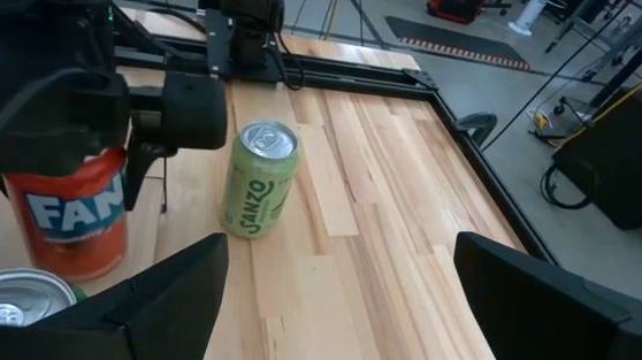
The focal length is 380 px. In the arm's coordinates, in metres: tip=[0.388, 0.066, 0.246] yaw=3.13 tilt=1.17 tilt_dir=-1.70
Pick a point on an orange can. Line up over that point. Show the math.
Orange can: pixel (67, 220)
Where the gripper would land: below the image
Error right in the image ≈ -0.132 m
Error up in the image ≈ 0.078 m
Image right, in the arm's axes = (cos(yaw), sin(yaw)) = (cos(3.13), sin(3.13)) = (-1.000, 0.012)
Image up, in the arm's axes = (-sin(yaw), cos(yaw)) = (-0.012, -1.000)
Move = error right · image right + error up · image up = -0.132 · (-1.000, 0.012) + 0.078 · (-0.012, -1.000) = (0.131, -0.080) m
New position = tip + move = (0.388, 0.066) + (0.131, -0.080) = (0.519, -0.014) m
Length of the move = √(0.131² + (-0.080)²) = 0.153 m
Lined up before the move (within 0.02 m)? 0.153 ≥ 0.02, so no
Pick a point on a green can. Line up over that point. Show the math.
Green can: pixel (259, 180)
Where the gripper would land: below the image
Error right in the image ≈ -0.019 m
Error up in the image ≈ 0.178 m
Image right, in the arm's axes = (cos(yaw), sin(yaw)) = (cos(3.13), sin(3.13)) = (-1.000, 0.012)
Image up, in the arm's axes = (-sin(yaw), cos(yaw)) = (-0.012, -1.000)
Move = error right · image right + error up · image up = -0.019 · (-1.000, 0.012) + 0.178 · (-0.012, -1.000) = (0.017, -0.178) m
New position = tip + move = (0.388, 0.066) + (0.017, -0.178) = (0.405, -0.112) m
Length of the move = √(0.017² + (-0.178)²) = 0.179 m
Lined up before the move (within 0.02 m)? 0.179 ≥ 0.02, so no
